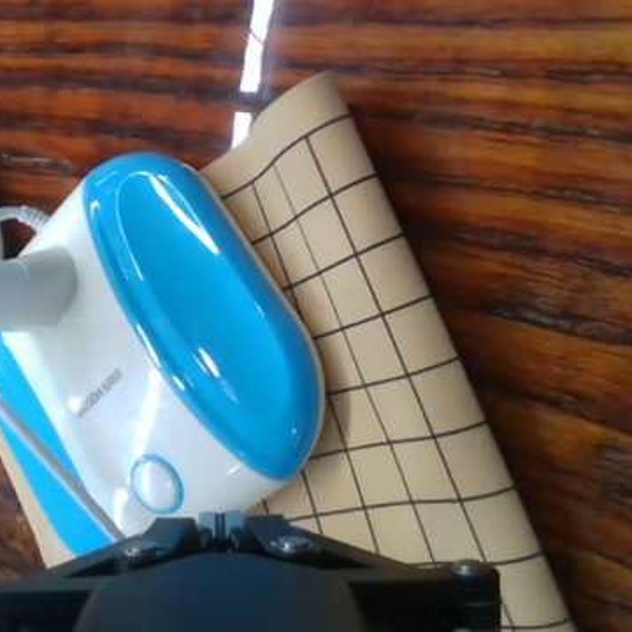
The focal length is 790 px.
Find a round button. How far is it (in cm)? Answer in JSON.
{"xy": [158, 490], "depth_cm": 32.9}
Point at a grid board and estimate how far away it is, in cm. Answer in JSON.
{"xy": [404, 490], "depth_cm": 29.2}
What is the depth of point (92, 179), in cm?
34.0
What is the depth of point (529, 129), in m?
0.265
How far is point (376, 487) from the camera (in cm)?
30.3
